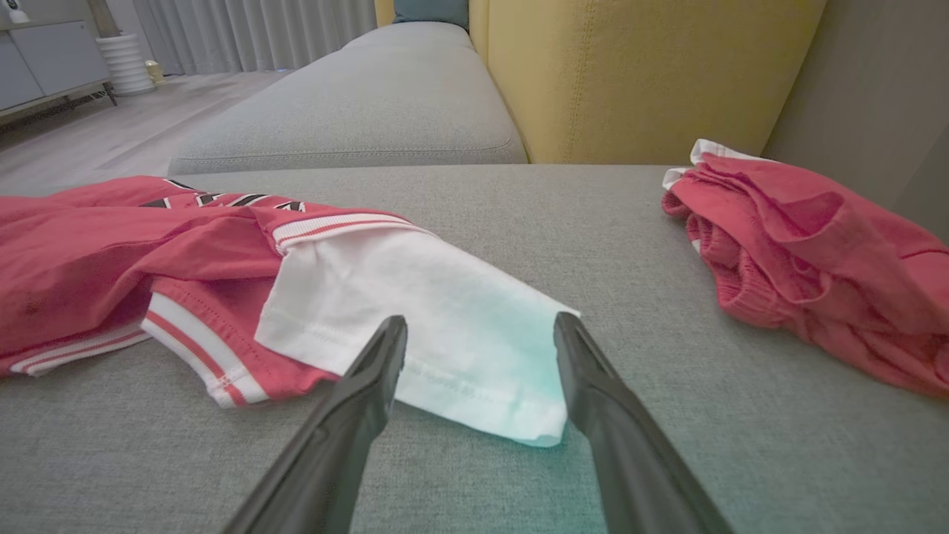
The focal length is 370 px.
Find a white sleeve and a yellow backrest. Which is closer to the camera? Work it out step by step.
White sleeve: pixel (360, 277), depth ≈ 16.1 cm
Yellow backrest: pixel (631, 76), depth ≈ 42.8 cm
Depths: 16.1 < 42.8
Closer: white sleeve
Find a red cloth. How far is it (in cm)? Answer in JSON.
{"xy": [832, 271], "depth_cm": 14.8}
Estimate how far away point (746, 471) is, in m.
0.129
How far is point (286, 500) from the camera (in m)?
0.058
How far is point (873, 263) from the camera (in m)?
0.143
